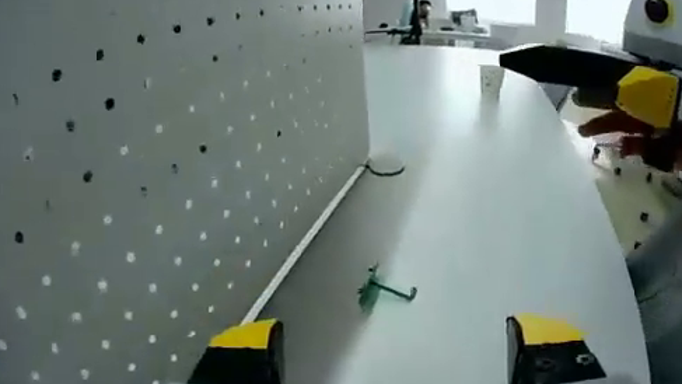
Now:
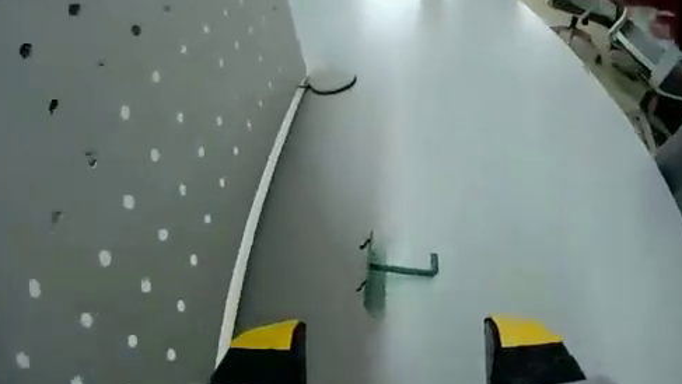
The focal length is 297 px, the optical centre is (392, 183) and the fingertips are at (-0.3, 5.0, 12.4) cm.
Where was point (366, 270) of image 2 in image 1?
[366, 285]
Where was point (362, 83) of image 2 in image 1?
[409, 170]
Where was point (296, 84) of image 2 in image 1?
[357, 162]
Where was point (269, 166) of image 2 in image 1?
[313, 229]
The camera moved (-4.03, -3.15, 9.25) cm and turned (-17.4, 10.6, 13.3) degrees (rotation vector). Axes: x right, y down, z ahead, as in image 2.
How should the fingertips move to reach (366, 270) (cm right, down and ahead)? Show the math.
Same point in image 1: (366, 285)
Lens distortion: small
Without the rotation = (366, 285) rotated by (17.4, -10.6, -13.3) degrees = (326, 202)
Disparity in y = 202 − 270 = -68 px
Pixels from centre = 202 − 183 = 19 px
Depth = (focal length × move down − pixels from centre × move ahead) ÷ disparity = (297 × (-3.15) − 19 × 9.25) ÷ (-68) = (-935.55 − 175.75) ÷ (-68) = -1111.3 ÷ (-68) = 16.3 cm
Right of the camera = (x − centre x) × depth ÷ focal length = (366 − 392) × 16.3 ÷ 297 = -1.4 cm
Down from the camera = (y − centre y) × depth ÷ focal length = (270 − 183) × 16.3 ÷ 297 = 4.8 cm
Offset = (right, down, depth) − fingertips = (-1.4, 4.8, 16.3) − (-0.3, 5.0, 12.4) = (-1.1, -0.2, 3.9) cm
Between the fingers? no
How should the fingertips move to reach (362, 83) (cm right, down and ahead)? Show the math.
Same point in image 1: (409, 170)
Lens distortion: small
Without the rotation = (409, 170) rotated by (17.4, -10.6, -13.3) degrees = (338, 78)
Disparity in x = 338 − 362 = -24 px
Pixels from centre = 338 − 392 = -54 px
Depth = (focal length × move right − pixels from centre × move ahead) ÷ disparity = (297 × (-4.03) − (-54) × 9.25) ÷ (-24) = (-1196.91 − (-499.5)) ÷ (-24) = -697.41 ÷ (-24) = 29.1 cm
Right of the camera ≈ -3.1 cm
Down from the camera ≈ -10.3 cm
Offset = (right, down, depth) − fingertips = (-3.1, -10.3, 29.1) − (-0.3, 5.0, 12.4) = (-2.8, -15.3, 16.7) cm
Between the fingers? no
